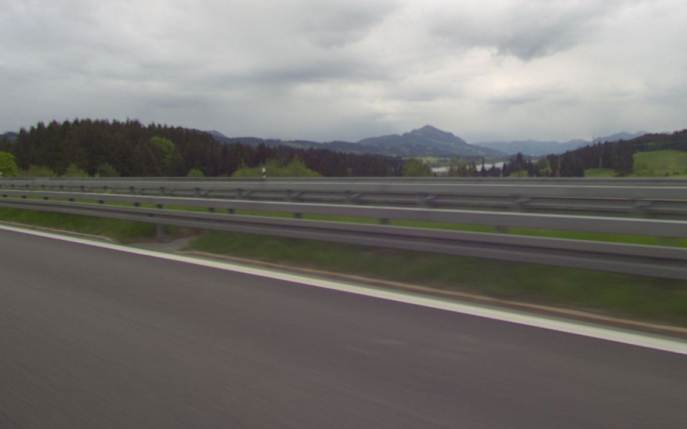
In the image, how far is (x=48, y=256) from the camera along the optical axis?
470 inches

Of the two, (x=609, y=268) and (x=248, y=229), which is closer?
(x=609, y=268)

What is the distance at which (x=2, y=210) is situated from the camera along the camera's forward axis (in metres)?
21.9

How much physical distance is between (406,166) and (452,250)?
106ft

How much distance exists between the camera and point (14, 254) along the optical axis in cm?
1242

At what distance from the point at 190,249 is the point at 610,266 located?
30.1 ft

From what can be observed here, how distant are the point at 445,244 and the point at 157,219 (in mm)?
7678

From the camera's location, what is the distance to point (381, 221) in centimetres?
870

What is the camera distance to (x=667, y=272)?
563cm

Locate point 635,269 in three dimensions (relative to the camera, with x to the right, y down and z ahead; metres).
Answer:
(2.96, 0.55, 5.84)

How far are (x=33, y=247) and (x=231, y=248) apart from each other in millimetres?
5439

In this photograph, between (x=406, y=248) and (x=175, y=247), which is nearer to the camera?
(x=406, y=248)

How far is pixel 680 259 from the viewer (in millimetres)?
5504

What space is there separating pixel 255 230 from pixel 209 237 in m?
3.79

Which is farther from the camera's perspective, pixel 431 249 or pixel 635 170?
pixel 635 170

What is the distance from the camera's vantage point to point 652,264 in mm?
5713

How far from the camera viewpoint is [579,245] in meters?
7.60

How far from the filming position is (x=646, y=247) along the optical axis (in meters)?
6.89

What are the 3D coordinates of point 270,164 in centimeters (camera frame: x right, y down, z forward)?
(-571, -391, 4830)

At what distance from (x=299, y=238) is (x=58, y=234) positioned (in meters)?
8.97

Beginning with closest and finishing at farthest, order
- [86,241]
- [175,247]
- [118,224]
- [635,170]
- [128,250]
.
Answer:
[128,250] → [175,247] → [86,241] → [118,224] → [635,170]

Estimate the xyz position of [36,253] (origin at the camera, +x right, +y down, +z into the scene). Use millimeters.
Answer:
(-6032, 711, 12515)

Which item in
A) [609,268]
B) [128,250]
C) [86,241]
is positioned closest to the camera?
[609,268]
